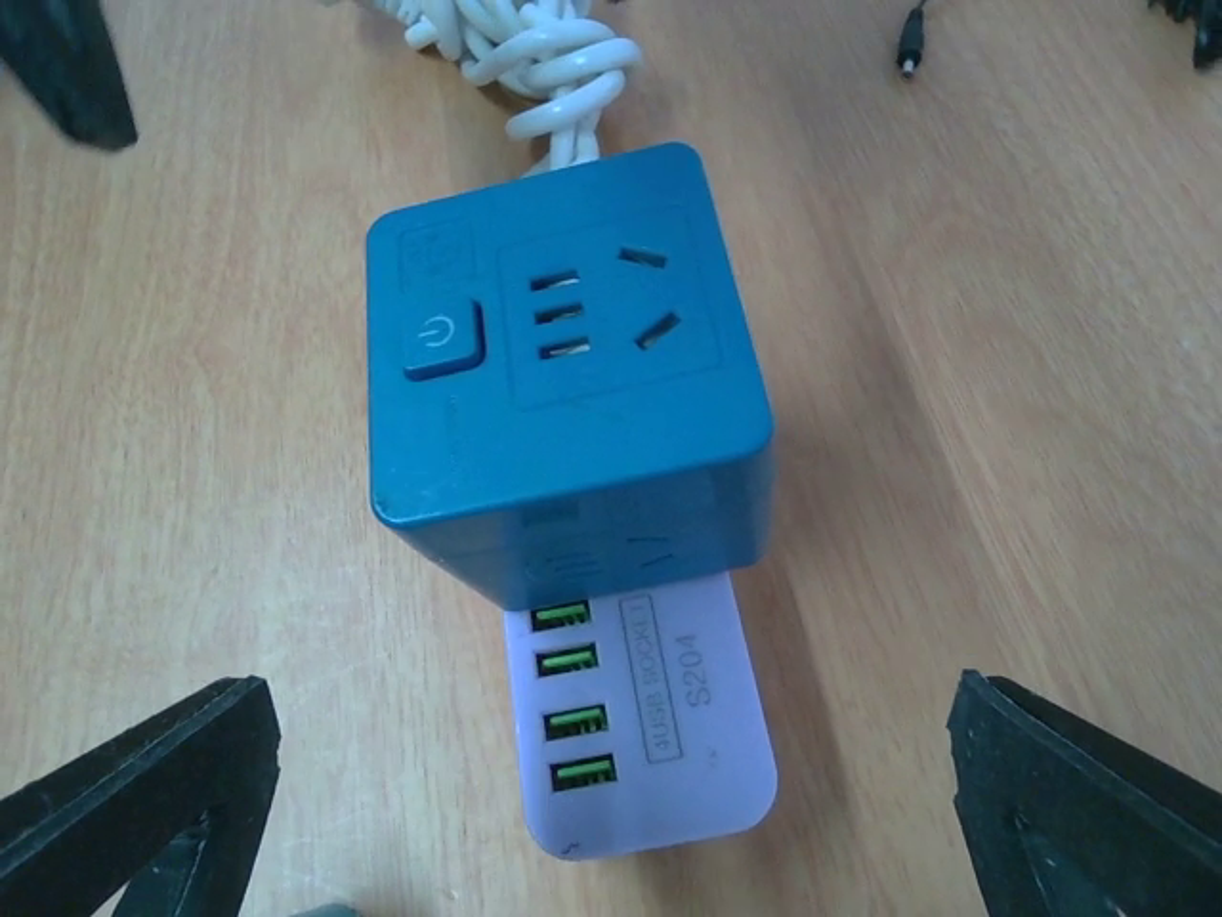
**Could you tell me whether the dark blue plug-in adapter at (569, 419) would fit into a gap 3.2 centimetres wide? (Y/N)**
N.

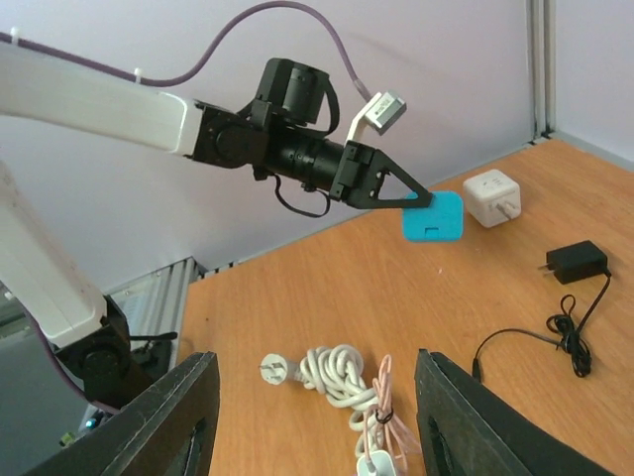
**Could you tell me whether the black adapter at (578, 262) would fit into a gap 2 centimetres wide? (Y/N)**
N.

